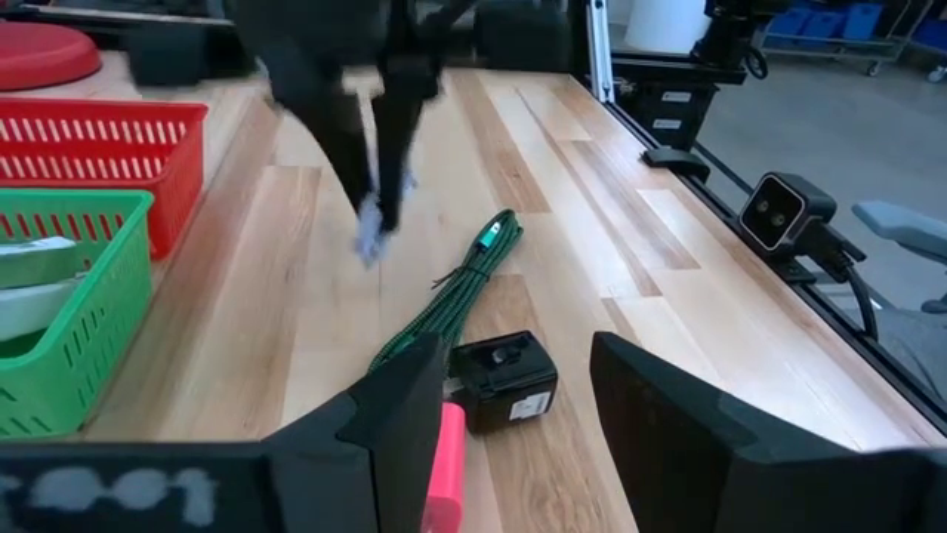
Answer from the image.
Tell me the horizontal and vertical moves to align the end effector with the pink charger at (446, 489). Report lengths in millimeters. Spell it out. Left: twenty-one millimetres; down: sixty-eight millimetres
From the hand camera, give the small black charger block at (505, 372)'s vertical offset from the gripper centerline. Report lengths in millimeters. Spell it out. Down: fifty-five millimetres
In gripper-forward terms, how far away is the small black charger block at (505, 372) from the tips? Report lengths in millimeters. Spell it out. Eighty-three millimetres
